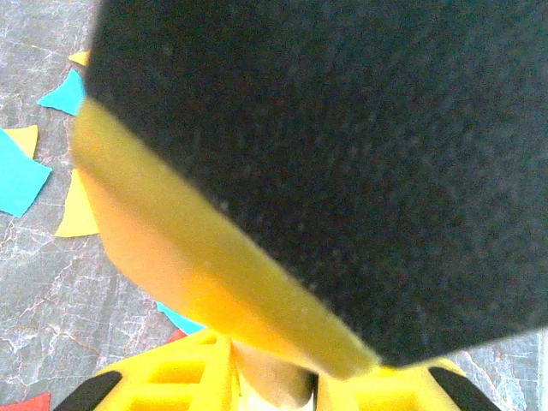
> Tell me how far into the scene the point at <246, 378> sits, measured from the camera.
0.07 m
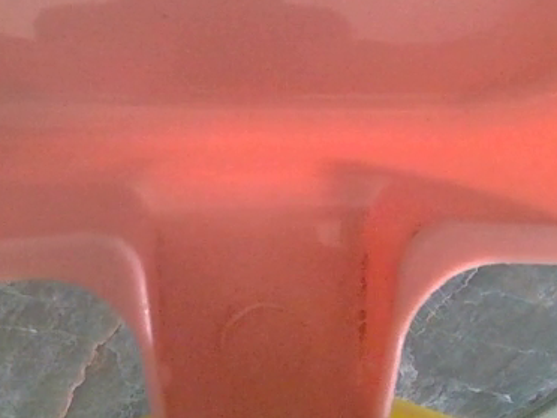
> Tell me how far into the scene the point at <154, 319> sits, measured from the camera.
0.06 m
